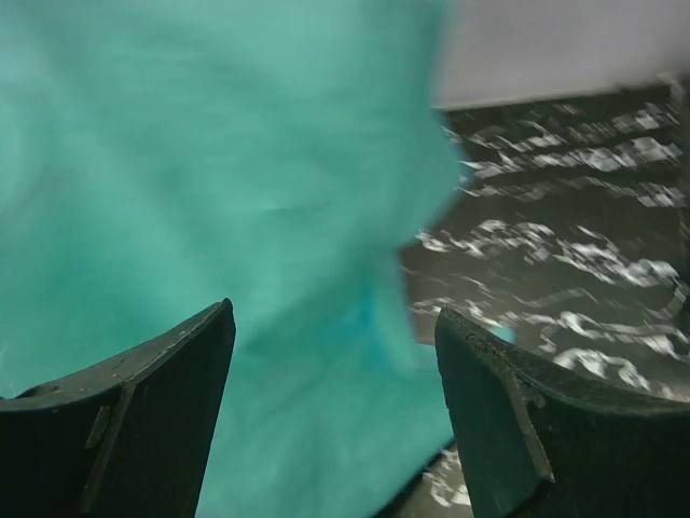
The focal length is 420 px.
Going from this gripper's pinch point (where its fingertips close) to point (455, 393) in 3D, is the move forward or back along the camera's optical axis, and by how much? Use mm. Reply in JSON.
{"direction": "back", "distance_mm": 27}

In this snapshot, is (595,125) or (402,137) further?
(595,125)

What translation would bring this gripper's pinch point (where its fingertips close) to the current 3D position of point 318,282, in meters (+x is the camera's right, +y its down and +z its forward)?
(-0.008, -0.008, 0.082)

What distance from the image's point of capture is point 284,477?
35.1cm

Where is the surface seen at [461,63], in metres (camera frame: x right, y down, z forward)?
(0.184, -0.293, 0.619)

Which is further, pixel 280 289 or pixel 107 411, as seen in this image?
pixel 280 289

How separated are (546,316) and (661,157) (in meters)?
0.238

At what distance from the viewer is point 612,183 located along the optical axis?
493 mm

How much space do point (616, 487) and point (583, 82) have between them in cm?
66.3

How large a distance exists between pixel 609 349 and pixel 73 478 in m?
0.473

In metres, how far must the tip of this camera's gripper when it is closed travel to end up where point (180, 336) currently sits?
0.056

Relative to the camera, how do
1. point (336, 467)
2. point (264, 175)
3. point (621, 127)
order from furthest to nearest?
point (621, 127) > point (336, 467) > point (264, 175)

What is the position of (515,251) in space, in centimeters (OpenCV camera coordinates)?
(21.3, -1.2, 50.2)

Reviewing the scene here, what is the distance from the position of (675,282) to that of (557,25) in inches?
13.64

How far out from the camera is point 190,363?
0.353 ft

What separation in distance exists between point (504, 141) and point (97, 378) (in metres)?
0.603

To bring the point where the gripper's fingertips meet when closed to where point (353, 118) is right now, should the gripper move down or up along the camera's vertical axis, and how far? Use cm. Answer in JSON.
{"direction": "up", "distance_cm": 8.1}

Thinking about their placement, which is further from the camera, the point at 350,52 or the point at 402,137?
the point at 402,137

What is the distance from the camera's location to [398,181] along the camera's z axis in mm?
211

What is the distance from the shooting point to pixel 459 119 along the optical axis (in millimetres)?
636

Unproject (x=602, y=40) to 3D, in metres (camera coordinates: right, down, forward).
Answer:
(0.340, -0.284, 0.536)

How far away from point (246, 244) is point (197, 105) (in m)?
0.069

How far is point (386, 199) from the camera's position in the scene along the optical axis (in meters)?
0.212

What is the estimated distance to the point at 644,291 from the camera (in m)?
0.427

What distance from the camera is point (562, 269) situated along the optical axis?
1.544 feet

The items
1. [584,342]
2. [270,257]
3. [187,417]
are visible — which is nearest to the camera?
[187,417]

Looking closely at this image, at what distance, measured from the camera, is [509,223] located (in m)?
0.522
